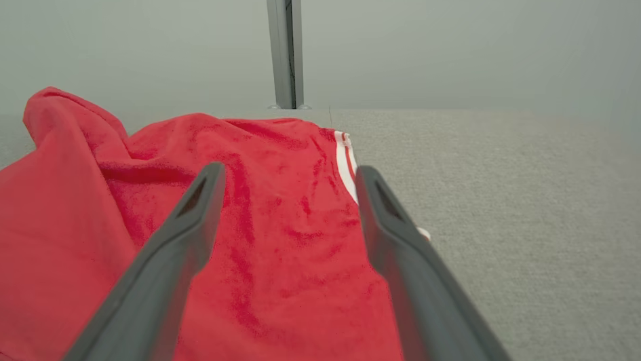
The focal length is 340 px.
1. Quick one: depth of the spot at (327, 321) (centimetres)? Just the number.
18.5
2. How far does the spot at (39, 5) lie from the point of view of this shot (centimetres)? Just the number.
62.6
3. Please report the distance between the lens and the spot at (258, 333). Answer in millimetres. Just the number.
180
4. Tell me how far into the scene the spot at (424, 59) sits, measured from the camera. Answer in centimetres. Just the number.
65.5
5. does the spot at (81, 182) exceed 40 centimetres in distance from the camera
No
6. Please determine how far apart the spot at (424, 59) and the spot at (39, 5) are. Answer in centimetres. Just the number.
82.3
